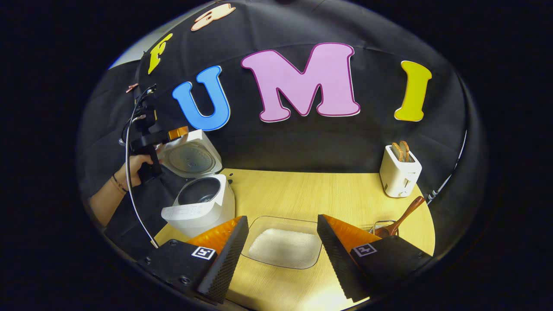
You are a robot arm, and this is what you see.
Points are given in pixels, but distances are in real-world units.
The direct distance between point x=290, y=213 and point x=216, y=213 works out to 30 centimetres.
Judging by eye, point x=262, y=214 is 55 centimetres from the camera.
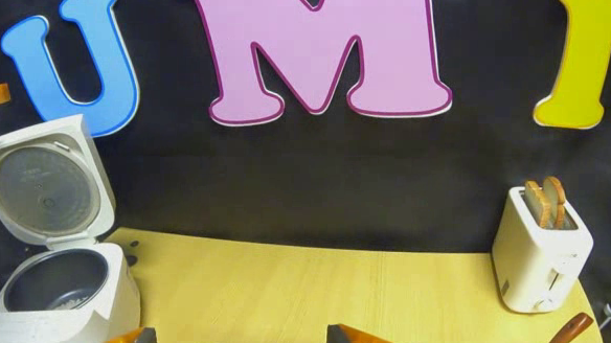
The direct distance between point x=219, y=138 and point x=151, y=182 works out to 22 centimetres.
Judging by eye, point x=100, y=304 is 38 centimetres from the camera.
